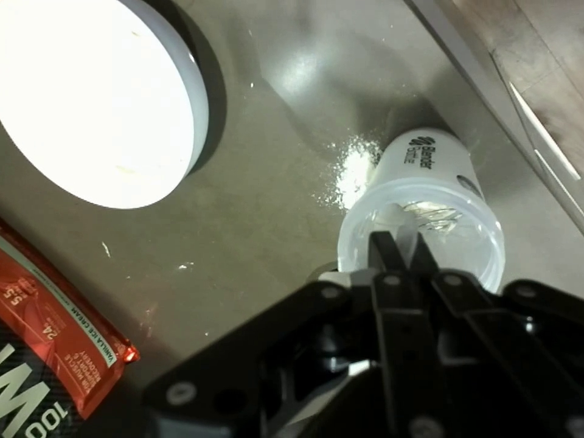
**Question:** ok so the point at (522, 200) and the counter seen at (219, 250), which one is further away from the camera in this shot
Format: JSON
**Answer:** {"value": "counter seen at (219, 250)"}

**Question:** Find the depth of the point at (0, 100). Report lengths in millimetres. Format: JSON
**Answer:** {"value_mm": 341}

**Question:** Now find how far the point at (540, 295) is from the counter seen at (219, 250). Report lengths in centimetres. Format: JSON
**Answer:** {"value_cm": 35.9}

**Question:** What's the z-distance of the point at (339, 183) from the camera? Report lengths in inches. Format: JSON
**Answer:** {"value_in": 14.7}

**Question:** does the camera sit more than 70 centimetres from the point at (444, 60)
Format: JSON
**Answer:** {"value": false}

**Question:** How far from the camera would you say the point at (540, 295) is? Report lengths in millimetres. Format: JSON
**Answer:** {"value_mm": 114}

